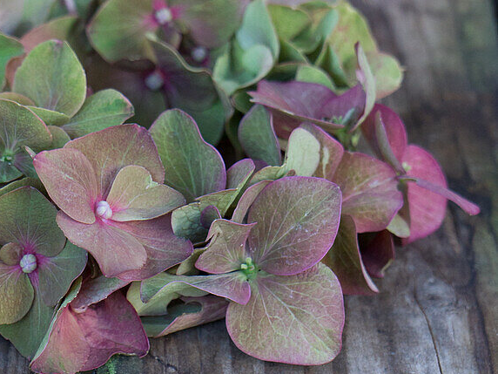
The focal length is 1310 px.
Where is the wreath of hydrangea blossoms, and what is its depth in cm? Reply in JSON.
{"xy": [111, 162], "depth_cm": 30.5}
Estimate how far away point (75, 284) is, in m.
0.30
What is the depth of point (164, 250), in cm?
30.3
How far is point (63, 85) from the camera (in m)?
0.32
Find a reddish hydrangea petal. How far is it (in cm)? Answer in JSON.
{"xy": [291, 318], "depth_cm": 30.6}
